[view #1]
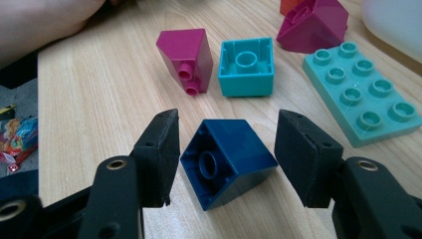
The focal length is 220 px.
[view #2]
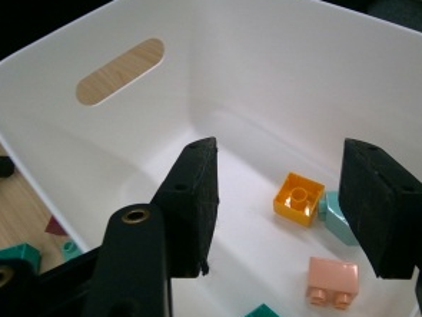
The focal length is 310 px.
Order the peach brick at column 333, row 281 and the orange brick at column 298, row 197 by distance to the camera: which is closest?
peach brick
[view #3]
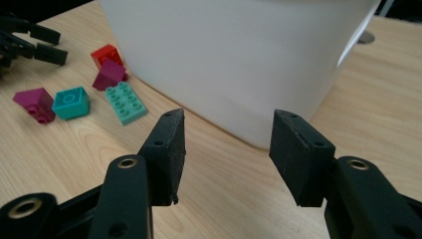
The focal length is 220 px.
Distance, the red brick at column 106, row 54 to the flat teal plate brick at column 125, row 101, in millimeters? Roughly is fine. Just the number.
90
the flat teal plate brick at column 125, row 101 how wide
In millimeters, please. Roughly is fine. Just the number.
31
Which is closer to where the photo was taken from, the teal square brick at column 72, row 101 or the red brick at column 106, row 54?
teal square brick
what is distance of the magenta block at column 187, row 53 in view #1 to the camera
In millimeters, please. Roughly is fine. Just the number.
131
